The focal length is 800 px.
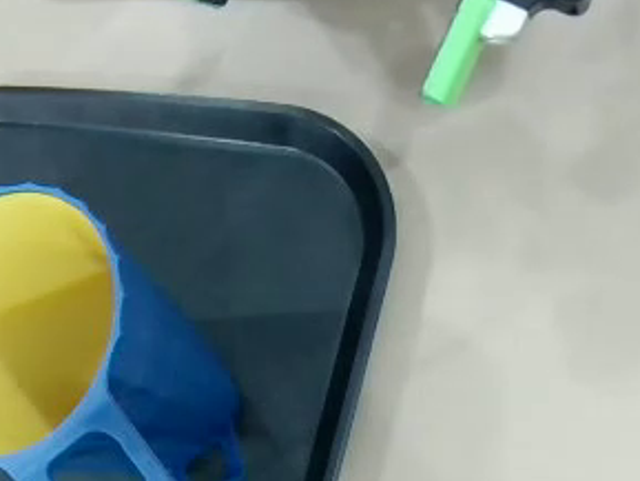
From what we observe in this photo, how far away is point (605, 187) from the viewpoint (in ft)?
1.002

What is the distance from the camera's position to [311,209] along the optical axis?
0.326 m

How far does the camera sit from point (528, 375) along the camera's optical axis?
0.286m

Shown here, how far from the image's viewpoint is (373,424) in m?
0.292

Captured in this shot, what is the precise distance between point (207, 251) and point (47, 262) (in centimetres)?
9.7

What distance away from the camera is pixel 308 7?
0.368m

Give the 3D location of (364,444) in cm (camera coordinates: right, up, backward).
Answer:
(1.6, -7.5, -29.1)

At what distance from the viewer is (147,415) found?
21.2 cm

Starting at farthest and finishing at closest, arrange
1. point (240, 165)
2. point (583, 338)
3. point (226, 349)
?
point (240, 165)
point (226, 349)
point (583, 338)

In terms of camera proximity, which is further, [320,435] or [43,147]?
[43,147]

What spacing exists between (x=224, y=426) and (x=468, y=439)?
90 mm

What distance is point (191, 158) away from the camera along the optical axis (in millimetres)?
349

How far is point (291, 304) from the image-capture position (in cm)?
31.3

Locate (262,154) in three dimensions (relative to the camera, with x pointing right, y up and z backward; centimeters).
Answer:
(-2.4, 3.7, -34.1)

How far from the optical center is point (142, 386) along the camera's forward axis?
0.691 ft

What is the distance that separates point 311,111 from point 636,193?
13.5 centimetres

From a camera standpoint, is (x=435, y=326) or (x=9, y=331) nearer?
(x=9, y=331)

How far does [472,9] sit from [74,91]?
0.678ft

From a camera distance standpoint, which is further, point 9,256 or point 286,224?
point 286,224

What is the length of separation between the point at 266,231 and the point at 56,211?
0.387 feet

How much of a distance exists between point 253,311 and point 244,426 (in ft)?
0.151

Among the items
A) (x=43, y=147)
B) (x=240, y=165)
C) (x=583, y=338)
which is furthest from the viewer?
(x=43, y=147)

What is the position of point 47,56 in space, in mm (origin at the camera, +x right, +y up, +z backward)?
(-141, 99, -398)
